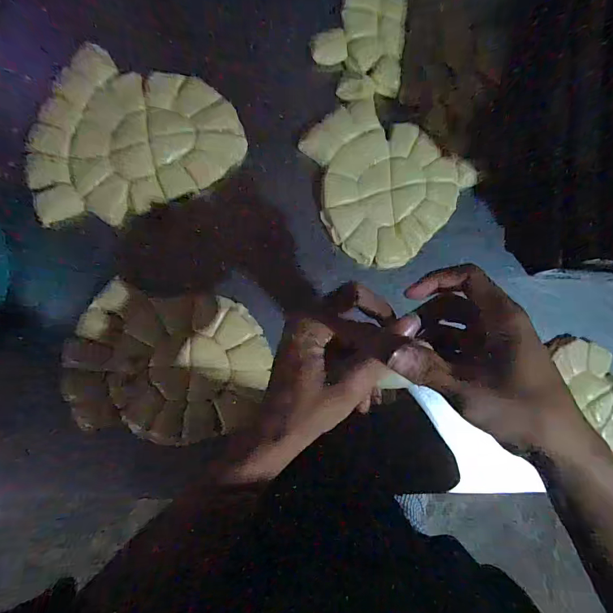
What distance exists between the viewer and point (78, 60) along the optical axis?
47.8 centimetres

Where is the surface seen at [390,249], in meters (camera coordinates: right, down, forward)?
(0.104, -0.069, 0.496)

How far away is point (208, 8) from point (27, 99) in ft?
0.696

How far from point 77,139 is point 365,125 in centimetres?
31.7

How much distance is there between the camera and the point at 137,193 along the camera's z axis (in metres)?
0.474

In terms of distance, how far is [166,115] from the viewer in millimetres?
474

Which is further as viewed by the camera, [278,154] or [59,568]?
[278,154]

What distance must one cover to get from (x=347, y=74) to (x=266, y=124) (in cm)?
11.5

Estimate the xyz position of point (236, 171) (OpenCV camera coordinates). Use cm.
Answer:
(-7.8, -15.4, 49.3)

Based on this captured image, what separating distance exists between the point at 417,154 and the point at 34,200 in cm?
42.8

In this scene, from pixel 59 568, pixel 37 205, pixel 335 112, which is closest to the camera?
pixel 59 568

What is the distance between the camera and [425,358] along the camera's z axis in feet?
0.781

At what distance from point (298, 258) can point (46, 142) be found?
0.284 meters

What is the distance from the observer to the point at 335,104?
20.00 inches

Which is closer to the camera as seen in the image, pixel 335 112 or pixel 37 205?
pixel 37 205

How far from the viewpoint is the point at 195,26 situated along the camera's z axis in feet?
1.605

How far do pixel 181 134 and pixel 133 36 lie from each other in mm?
117

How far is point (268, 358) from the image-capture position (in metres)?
0.473

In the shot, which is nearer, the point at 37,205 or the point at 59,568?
the point at 59,568

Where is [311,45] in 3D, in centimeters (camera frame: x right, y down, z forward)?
(0.8, -30.2, 50.3)

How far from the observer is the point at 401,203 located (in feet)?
1.626

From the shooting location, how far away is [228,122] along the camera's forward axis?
0.485m

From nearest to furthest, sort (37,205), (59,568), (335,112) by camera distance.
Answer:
(59,568)
(37,205)
(335,112)
